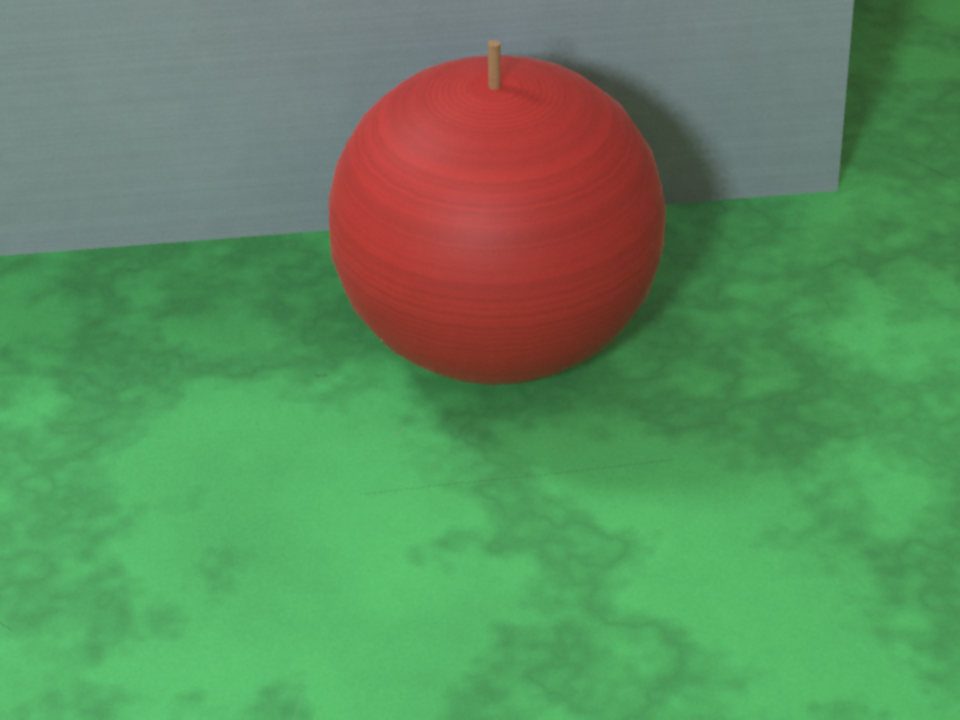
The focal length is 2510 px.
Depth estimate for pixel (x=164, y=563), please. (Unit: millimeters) About 499 mm.
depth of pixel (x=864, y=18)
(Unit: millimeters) About 663 mm.
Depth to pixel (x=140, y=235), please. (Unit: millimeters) About 584 mm.
